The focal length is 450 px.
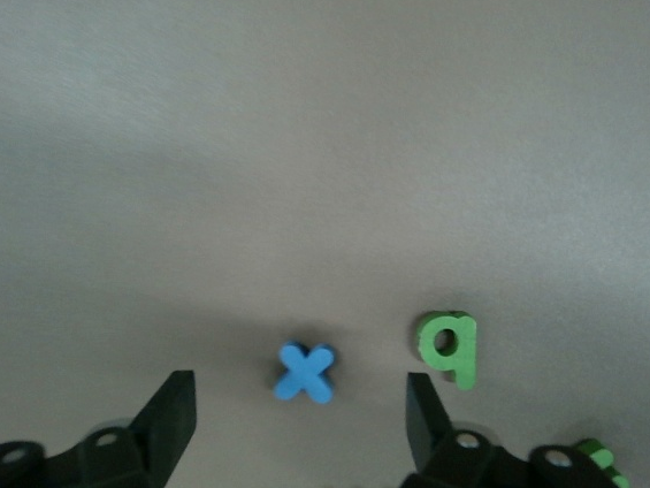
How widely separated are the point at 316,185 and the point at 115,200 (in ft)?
0.276

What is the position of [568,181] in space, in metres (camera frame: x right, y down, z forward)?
(0.103, -0.026, 0.185)

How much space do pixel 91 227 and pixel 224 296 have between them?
63 millimetres

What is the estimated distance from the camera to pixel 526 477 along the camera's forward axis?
104mm

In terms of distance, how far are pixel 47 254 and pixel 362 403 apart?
0.149 m

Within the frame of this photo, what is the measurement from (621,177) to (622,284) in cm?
4.6

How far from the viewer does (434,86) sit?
181mm

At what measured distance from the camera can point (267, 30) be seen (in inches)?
7.01

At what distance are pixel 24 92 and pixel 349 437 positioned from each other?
200 millimetres

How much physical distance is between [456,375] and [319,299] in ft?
0.215

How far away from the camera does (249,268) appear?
0.621 feet

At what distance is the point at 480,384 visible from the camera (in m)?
0.196

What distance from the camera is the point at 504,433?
0.198 meters

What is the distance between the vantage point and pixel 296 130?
18.3cm

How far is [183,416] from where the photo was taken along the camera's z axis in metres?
0.145

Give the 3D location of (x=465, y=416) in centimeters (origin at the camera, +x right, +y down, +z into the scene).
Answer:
(6.2, 7.6, 19.7)

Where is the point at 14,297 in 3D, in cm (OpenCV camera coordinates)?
(-13.2, 2.3, 19.0)

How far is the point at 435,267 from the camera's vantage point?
0.622 feet
